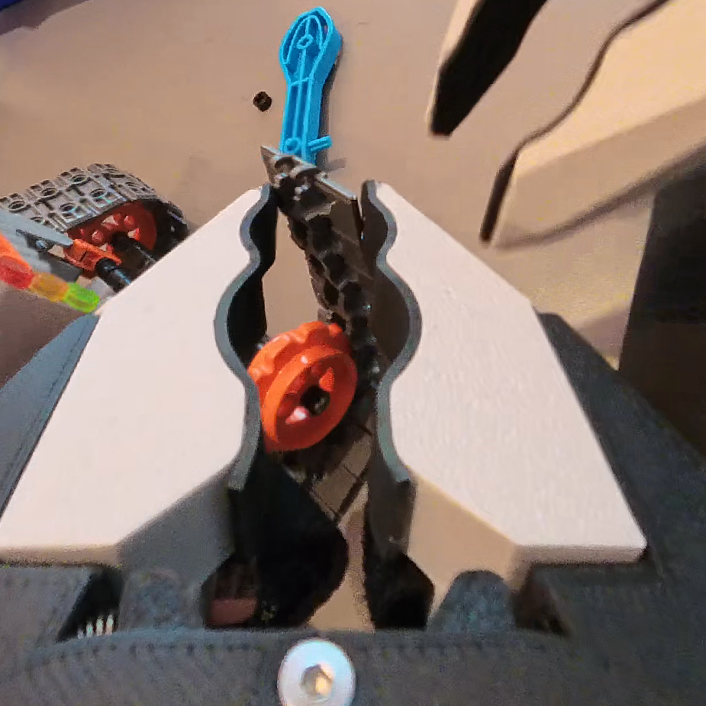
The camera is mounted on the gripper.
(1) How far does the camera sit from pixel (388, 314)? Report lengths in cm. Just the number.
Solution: 10.5
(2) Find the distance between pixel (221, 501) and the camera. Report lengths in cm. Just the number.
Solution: 7.2
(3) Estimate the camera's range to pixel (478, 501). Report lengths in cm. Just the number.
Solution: 7.1
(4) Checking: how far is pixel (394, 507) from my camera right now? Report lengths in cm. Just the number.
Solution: 7.6
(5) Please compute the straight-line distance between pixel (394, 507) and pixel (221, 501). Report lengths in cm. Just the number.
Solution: 2.0
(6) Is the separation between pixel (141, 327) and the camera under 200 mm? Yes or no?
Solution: yes
